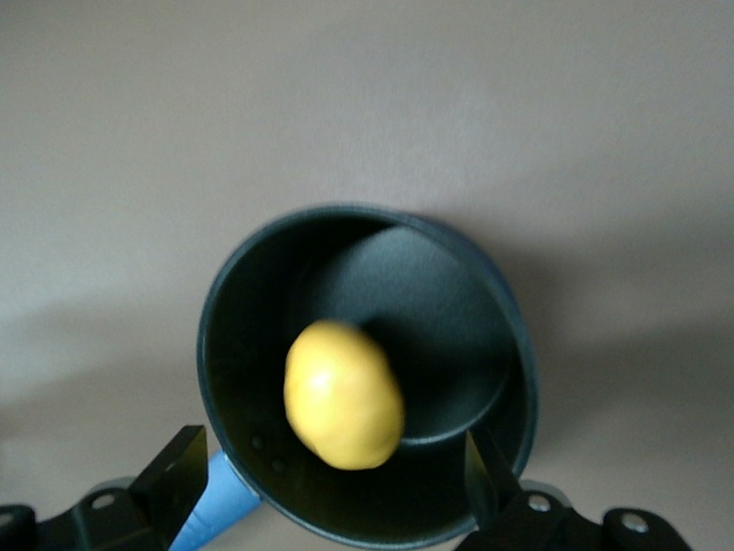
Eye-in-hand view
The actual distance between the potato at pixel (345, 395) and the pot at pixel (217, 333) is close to 83 millimeters.
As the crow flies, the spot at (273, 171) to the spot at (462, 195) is 130 millimeters.
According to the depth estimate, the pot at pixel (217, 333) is 255 millimeters from the camera.
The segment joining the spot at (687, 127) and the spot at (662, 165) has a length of 21 millimeters.
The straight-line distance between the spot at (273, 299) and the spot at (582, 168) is 197 millimeters.
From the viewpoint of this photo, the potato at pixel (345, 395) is 236 millimeters away.
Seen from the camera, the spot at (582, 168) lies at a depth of 240 millimeters.
